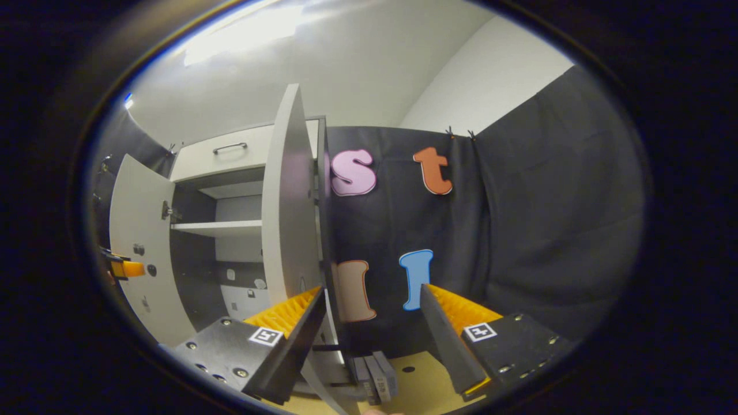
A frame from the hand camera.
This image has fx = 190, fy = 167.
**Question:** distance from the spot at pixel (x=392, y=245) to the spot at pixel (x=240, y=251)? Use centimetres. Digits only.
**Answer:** 60.3

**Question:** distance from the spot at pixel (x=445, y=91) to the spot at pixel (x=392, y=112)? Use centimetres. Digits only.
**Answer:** 81.1

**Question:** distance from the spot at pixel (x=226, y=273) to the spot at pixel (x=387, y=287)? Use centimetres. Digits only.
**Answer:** 65.2

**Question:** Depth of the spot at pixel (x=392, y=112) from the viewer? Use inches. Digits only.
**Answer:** 73.4

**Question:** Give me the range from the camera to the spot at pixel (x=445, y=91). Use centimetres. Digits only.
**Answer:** 116.8

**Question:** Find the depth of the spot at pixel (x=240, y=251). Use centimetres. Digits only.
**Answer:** 56.8

